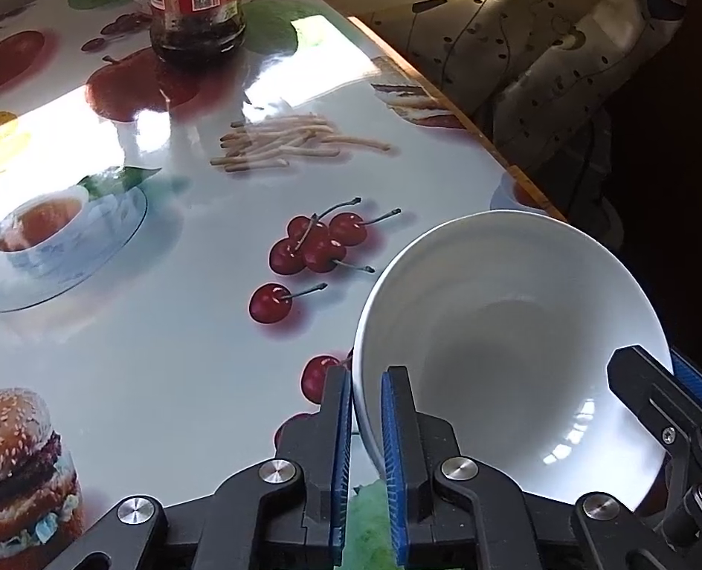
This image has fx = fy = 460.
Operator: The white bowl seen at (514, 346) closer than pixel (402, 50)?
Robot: yep
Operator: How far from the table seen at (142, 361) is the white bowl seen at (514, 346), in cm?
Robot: 14.4 centimetres
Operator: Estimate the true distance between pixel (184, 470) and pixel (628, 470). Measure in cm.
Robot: 15.8 centimetres
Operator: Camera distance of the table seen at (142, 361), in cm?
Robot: 17.1 centimetres
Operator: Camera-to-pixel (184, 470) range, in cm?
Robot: 15.4 centimetres
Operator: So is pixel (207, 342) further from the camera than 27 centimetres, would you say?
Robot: nope
